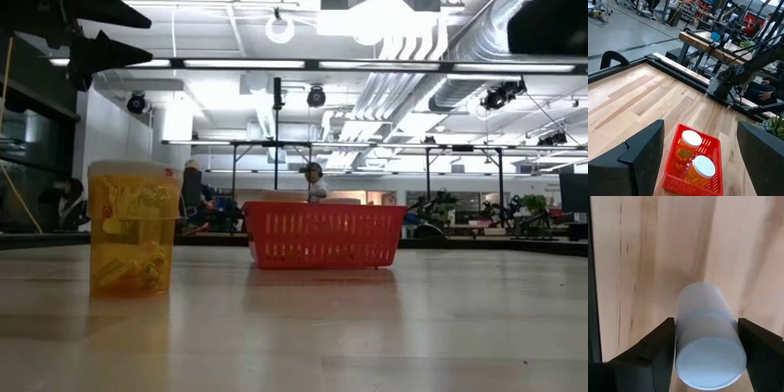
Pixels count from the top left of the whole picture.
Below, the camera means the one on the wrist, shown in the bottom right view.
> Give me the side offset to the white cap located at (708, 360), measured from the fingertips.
left: 0.3 cm
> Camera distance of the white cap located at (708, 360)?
7.8 cm
